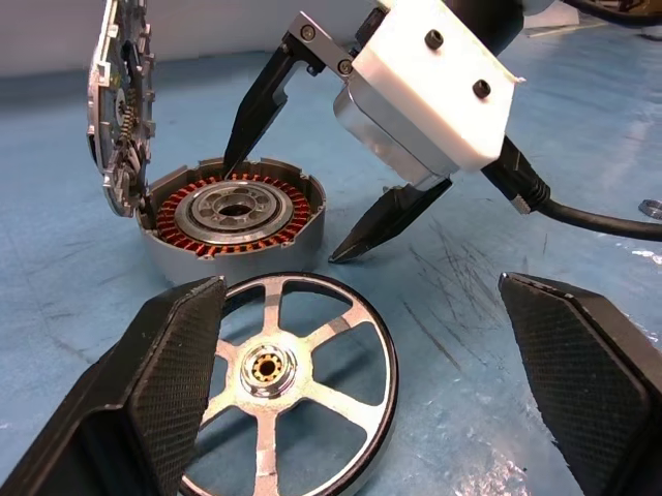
### Is the spoked rotor at pixel x=284, y=389 or the motor housing at pixel x=233, y=222 the nearer one?
The spoked rotor

### How far is the motor housing at pixel x=233, y=222 to the spoked rotor at pixel x=284, y=389?
9.4 cm

### Give me the difference in range between pixel x=272, y=182 and pixel x=494, y=435, the first being farther.
8.9 cm

### Does pixel x=363, y=454 or pixel x=614, y=230 sit farther from the camera?
Pixel x=614, y=230

### Who's closer to the camera, pixel x=523, y=467 or pixel x=394, y=211?
Pixel x=523, y=467

### camera to pixel x=604, y=132 distance pls
39.9 cm

